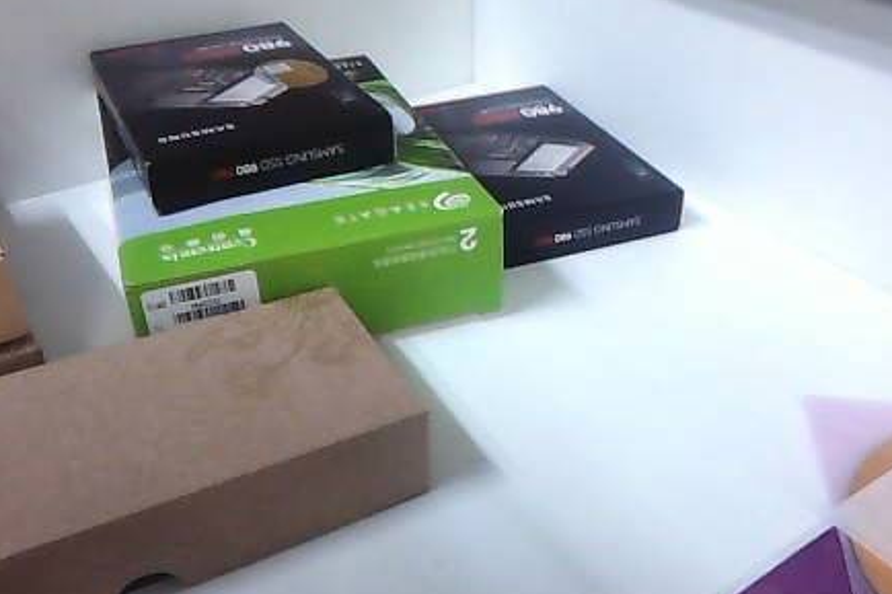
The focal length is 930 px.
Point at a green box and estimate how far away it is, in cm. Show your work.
Position in the image: (405, 235)
Edges: (115, 221), (475, 182)
Size in pixels = √((475 − 115)² + (221 − 182)²) = 362 px
Real size ≈ 14.1 cm
Depth = focal length × real size ÷ size in pixels = 930 × 14.1 ÷ 362 = 36.2 cm
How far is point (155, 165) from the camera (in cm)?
35.7
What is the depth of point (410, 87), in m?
0.566
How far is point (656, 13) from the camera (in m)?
0.444
